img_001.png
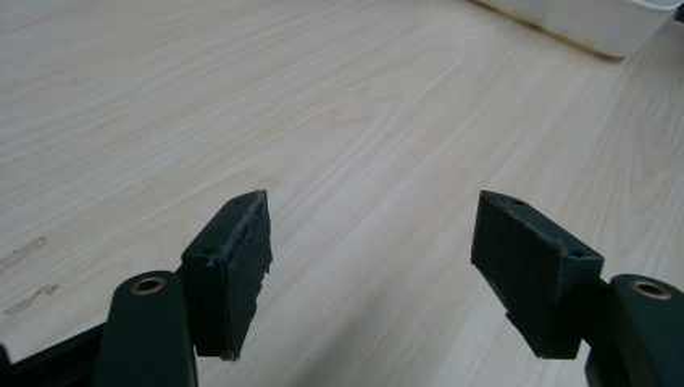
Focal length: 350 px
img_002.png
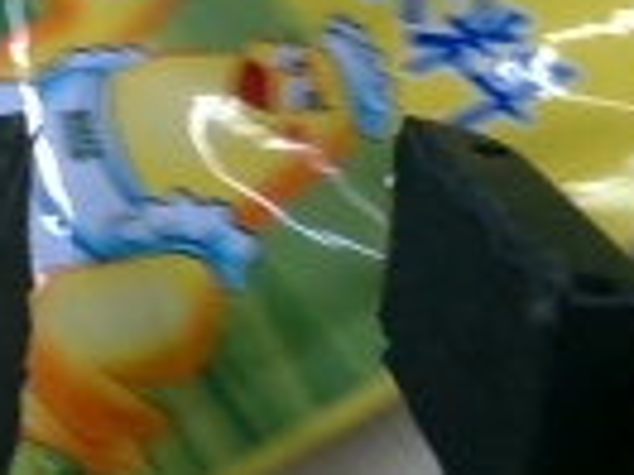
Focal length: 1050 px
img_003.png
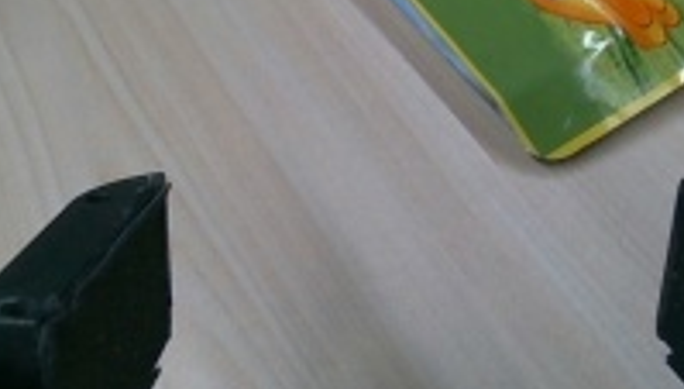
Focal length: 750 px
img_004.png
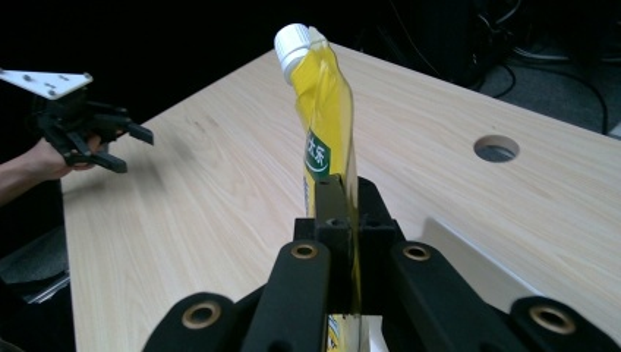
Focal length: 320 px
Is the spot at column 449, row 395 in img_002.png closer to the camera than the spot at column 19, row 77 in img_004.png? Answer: Yep
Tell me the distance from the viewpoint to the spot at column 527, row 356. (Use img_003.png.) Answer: ~146 millimeters
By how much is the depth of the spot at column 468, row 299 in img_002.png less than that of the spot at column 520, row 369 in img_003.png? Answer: 56 millimeters
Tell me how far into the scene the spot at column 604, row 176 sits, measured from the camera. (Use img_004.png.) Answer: ~319 millimeters
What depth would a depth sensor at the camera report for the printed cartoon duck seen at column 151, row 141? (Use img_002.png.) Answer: ~149 millimeters
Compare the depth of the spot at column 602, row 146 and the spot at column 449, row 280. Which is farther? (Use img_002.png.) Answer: The spot at column 602, row 146
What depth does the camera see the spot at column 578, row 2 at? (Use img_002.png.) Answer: ~156 millimeters
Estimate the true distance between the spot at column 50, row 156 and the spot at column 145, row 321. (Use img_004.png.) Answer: ~308 millimeters
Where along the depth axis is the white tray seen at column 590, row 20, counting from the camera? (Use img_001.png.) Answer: ~310 millimeters
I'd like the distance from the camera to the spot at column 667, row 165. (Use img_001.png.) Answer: ~240 millimeters
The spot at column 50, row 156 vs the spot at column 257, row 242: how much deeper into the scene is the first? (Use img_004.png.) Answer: ~94 millimeters
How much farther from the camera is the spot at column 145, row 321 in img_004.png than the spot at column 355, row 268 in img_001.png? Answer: 179 millimeters
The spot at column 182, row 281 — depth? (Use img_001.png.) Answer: ~69 millimeters
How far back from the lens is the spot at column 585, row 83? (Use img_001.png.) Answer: ~295 millimeters
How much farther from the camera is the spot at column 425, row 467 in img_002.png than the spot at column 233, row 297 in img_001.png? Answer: 100 millimeters
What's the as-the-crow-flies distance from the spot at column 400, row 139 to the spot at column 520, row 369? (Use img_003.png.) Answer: ~59 millimeters
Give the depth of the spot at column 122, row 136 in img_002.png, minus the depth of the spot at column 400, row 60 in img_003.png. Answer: -37 millimeters
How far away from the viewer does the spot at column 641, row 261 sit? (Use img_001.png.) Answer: ~188 millimeters
